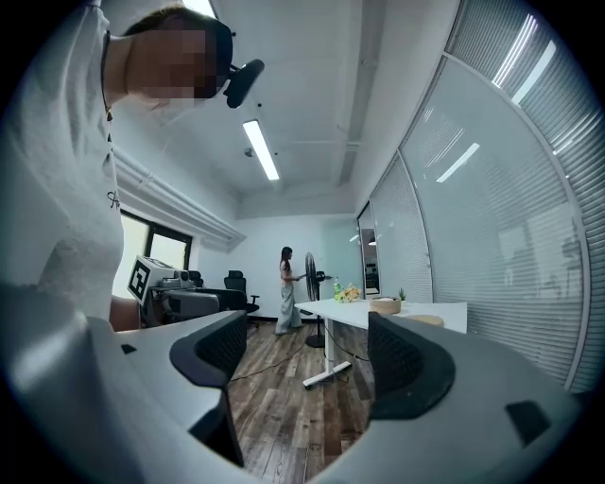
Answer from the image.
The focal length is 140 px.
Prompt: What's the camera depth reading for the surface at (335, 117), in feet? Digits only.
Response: 6.3

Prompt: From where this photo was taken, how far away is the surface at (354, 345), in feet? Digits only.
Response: 5.7

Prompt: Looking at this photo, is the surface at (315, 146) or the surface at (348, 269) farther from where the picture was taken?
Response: surface at (348, 269)

